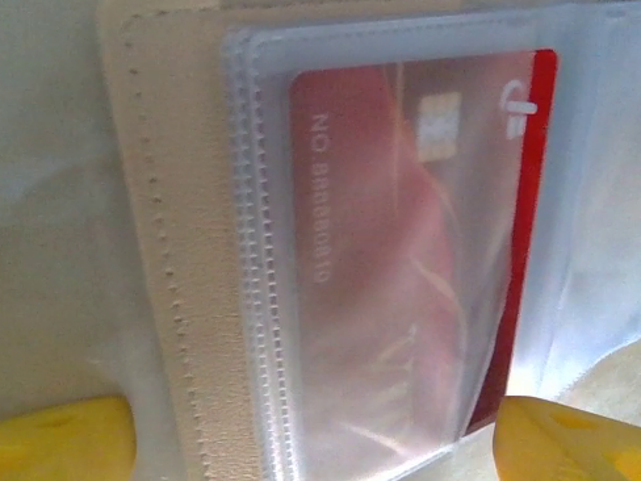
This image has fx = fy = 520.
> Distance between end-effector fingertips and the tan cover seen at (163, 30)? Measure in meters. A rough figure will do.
0.07 metres.
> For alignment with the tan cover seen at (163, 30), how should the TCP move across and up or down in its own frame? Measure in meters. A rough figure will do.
Left: 0.02 metres, up: 0.07 metres.
